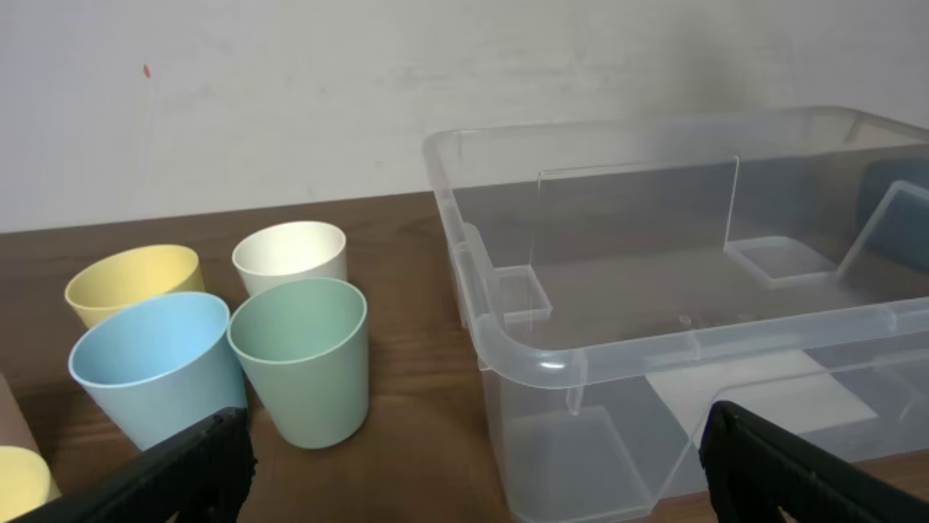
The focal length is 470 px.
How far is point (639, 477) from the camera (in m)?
0.229
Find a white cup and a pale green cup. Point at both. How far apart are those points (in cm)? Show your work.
White cup: pixel (295, 252), depth ~ 36.5 cm
Pale green cup: pixel (298, 326), depth ~ 30.8 cm
Difference in the image plane ~ 5.5 cm
Depth difference = 36.5 - 30.8 = 5.7 cm
Total distance = sqrt(difference in the image plane**2 + depth difference**2) = sqrt(5.5**2 + 5.7**2) = 7.9 cm
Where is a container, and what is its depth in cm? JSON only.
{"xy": [688, 253], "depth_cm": 46.5}
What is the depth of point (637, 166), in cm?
43.0
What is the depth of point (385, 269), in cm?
46.6
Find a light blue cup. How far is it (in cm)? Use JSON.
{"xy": [150, 363], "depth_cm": 28.6}
